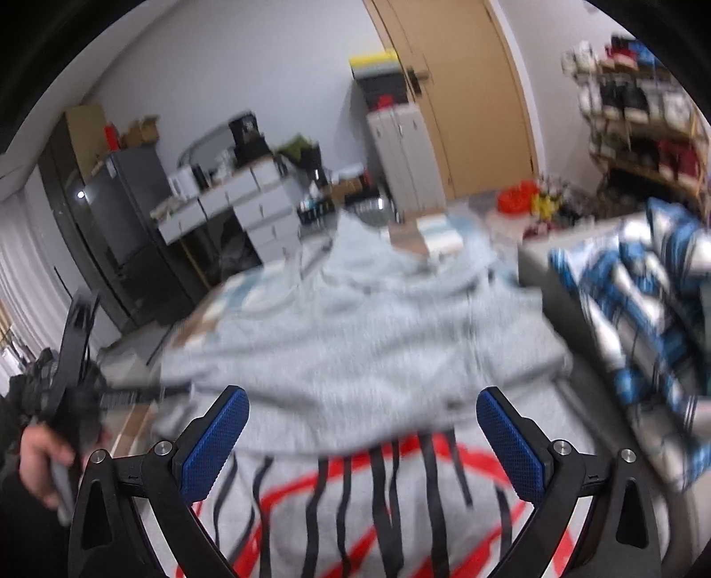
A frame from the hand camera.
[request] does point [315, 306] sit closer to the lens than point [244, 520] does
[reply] no
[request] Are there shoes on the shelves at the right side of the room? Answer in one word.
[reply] Yes
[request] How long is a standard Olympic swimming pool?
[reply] A standard Olympic swimming pool is 50 metres long.
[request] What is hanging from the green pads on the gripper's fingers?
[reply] The pads on the gripper's fingers are blue, not green, and nothing is hanging from them.
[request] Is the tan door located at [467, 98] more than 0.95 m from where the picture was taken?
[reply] yes
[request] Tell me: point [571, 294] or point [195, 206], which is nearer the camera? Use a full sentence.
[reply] In this photo, of point [571, 294] and point [195, 206], the one closer to the camera is point [571, 294].
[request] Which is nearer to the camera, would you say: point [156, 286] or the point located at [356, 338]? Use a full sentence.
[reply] In this photo, of point [156, 286] and the point located at [356, 338], the one closer to the camera is the point located at [356, 338].
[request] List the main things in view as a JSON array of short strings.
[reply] ["grey garment", "bed", "door", "shoe rack with shoes", "plaid fabric", "white drawers", "white cabinet", "dark refrigerator-like cabinet", "curtain", "hand holding a black device", "gripper fingers"]
